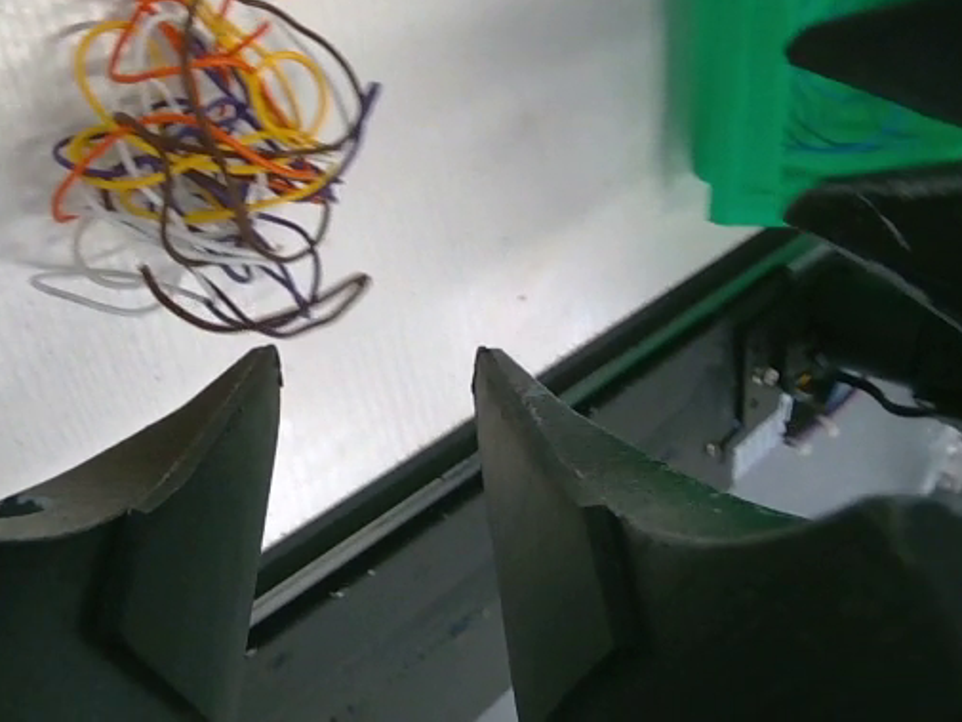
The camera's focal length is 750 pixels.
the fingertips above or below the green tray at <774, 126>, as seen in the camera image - below
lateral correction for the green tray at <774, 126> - right
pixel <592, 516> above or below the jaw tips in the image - below
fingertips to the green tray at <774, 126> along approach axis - 0.17 m
